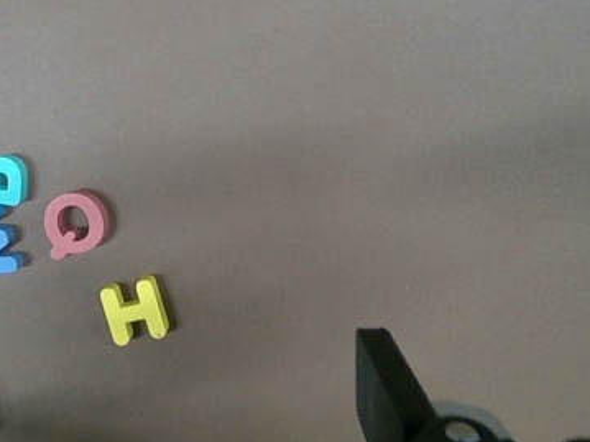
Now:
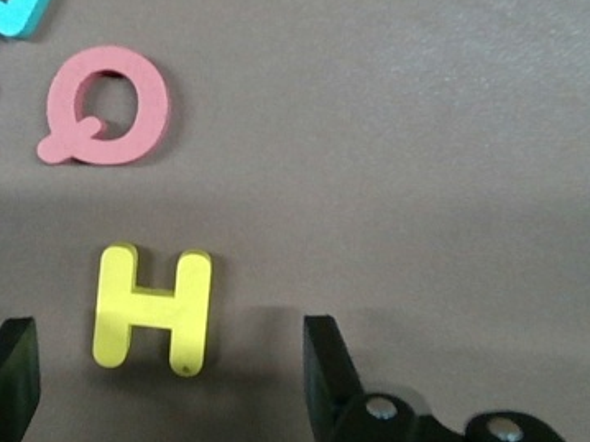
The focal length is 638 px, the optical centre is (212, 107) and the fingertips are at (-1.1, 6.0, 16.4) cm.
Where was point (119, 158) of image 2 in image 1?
[89, 246]
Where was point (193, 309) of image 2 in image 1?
[151, 305]
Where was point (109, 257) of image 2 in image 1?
[103, 294]
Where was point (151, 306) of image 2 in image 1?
[132, 311]
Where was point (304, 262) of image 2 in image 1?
[200, 263]
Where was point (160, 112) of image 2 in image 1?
[99, 218]
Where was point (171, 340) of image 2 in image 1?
[147, 323]
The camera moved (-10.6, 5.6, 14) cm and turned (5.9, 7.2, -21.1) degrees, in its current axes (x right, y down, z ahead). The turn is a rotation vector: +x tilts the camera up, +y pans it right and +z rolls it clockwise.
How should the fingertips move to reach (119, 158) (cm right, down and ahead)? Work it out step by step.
In image 1: (89, 246)
Lens distortion: small
Corrected for the turn = (89, 246) rotated by (-5.9, -7.2, 21.1) degrees = (-57, 249)
Parallax in x = -57 - 119 = -176 px
Pixels from centre = -57 - 212 = -269 px
Depth = (focal length × move right - pixels from centre × move ahead) / parallax = (638 × (-10.6) - (-269) × 14) / (-176) = (-6762.8 - (-3766)) / (-176) = -2996.8 / (-176) = 17.0 cm
Right of the camera = (x - centre x) × depth / focal length = (119 - 212) × 17.0 / 638 = -2.5 cm
Down from the camera = (y - centre y) × depth / focal length = (158 - 107) × 17.0 / 638 = 1.4 cm
From the fingertips = (right, down, depth) - fingertips = (-2.5, 1.4, 17.0) - (-1.1, 6.0, 16.4) = (-1.4, -4.6, 0.6) cm
Is that point where the fingertips would close? no
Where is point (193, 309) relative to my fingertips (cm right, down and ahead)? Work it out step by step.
In image 1: (151, 305)
Lens distortion: small
Corrected for the turn = (151, 305) rotated by (-5.9, -7.2, 21.1) degrees = (-18, 332)
Parallax in x = -18 - 193 = -211 px
Pixels from centre = -18 - 212 = -230 px
Depth = (focal length × move right - pixels from centre × move ahead) / parallax = (638 × (-10.6) - (-230) × 14) / (-211) = (-6762.8 - (-3220)) / (-211) = -3542.8 / (-211) = 16.8 cm
Right of the camera = (x - centre x) × depth / focal length = (193 - 212) × 16.8 / 638 = -0.5 cm
Down from the camera = (y - centre y) × depth / focal length = (309 - 107) × 16.8 / 638 = 5.3 cm
From the fingertips = (right, down, depth) - fingertips = (-0.5, 5.3, 16.8) - (-1.1, 6.0, 16.4) = (0.6, -0.7, 0.4) cm
Is that point where the fingertips would close? yes
